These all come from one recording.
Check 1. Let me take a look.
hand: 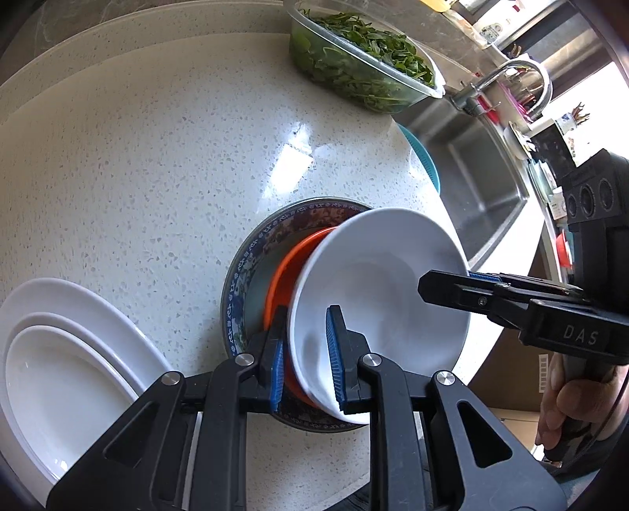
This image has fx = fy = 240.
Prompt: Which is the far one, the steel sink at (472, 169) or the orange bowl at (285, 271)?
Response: Probably the steel sink.

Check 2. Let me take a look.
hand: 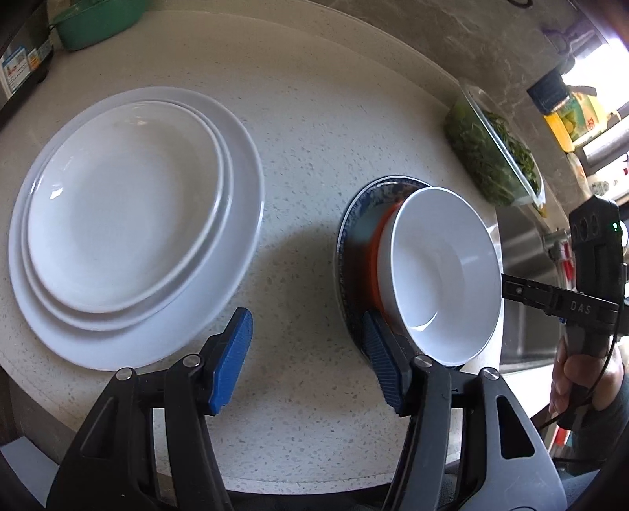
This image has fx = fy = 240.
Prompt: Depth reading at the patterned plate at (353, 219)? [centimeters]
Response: Depth: 15.5 cm.

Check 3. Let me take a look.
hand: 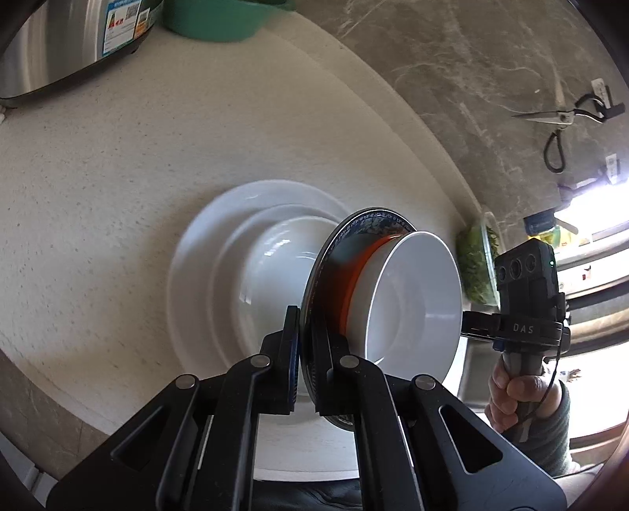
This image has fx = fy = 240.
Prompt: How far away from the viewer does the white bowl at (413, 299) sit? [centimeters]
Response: It's roughly 17.1 cm from the lens.

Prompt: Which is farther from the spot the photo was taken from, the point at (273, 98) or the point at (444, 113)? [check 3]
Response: The point at (444, 113) is deeper.

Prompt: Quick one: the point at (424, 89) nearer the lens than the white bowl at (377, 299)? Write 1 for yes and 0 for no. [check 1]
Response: 0

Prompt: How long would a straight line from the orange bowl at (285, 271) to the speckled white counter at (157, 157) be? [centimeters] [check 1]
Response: 16.6 cm

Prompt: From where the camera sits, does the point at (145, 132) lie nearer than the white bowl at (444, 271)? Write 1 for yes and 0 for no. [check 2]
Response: 1

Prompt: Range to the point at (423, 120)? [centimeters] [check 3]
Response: I'd say 43.2 cm.

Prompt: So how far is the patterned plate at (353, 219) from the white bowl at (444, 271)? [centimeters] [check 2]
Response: Around 10.6 cm.

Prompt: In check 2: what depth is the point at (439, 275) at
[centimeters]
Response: It's 19.3 cm away.

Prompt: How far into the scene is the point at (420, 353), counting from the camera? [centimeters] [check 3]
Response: The depth is 16.4 cm.

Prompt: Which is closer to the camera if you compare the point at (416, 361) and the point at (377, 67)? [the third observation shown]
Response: The point at (416, 361) sits closer.

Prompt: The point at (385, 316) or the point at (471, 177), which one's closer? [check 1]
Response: The point at (385, 316) is closest.

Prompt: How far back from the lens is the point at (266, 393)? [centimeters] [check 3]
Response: The camera is 6.9 cm from the point at (266, 393).

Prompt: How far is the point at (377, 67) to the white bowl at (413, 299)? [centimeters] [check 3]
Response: Around 46.9 cm.

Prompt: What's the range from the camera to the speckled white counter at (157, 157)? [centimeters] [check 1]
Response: That's 17.5 cm.

